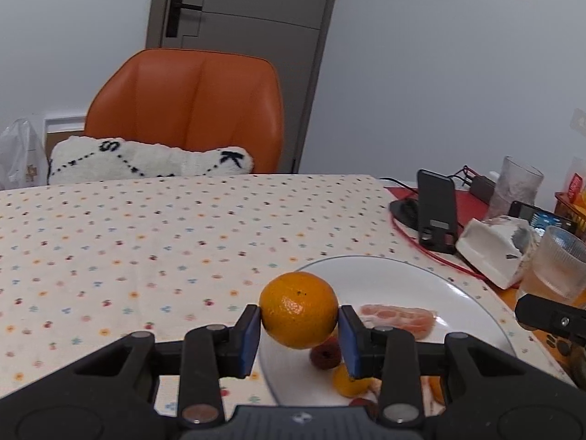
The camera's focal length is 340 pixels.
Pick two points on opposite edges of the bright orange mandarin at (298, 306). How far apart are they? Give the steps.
Physical size ≈ 3.7 cm
Endpoints: (291, 272), (308, 348)
Size in pixels = sqrt((308 - 291)^2 + (348 - 272)^2) = 78 px
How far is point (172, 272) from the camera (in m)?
0.298
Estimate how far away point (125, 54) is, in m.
1.252
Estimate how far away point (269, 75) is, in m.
0.688
